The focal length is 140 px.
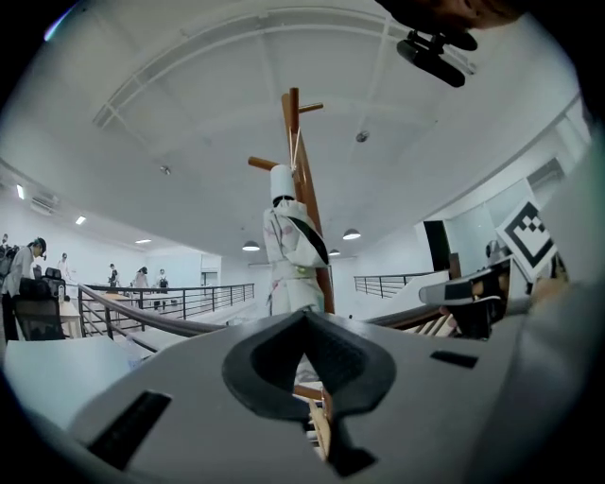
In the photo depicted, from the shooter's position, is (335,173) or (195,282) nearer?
(335,173)

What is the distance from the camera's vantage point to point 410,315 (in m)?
0.527

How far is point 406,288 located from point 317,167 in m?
3.028

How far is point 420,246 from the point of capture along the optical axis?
3.332 metres

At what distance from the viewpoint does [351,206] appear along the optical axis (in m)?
4.591

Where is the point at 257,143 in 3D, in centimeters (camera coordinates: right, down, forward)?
(-84.3, -187.8, 231.9)

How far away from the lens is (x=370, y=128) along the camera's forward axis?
2.044m

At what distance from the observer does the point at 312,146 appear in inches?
99.35

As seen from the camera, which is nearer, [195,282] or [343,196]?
[343,196]

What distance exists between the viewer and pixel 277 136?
2.240 meters

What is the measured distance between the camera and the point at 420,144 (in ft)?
7.092

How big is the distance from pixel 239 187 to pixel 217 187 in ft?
1.860

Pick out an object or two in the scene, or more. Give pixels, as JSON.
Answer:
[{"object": "wooden coat rack", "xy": [301, 143]}, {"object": "folded white patterned umbrella", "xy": [288, 247]}]

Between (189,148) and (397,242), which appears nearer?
(189,148)

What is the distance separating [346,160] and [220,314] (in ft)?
19.618

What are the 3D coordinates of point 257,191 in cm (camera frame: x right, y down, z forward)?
(-119.9, -137.0, 362.6)

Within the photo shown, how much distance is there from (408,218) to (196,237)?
592.2 cm

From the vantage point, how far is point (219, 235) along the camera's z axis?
176.45 inches
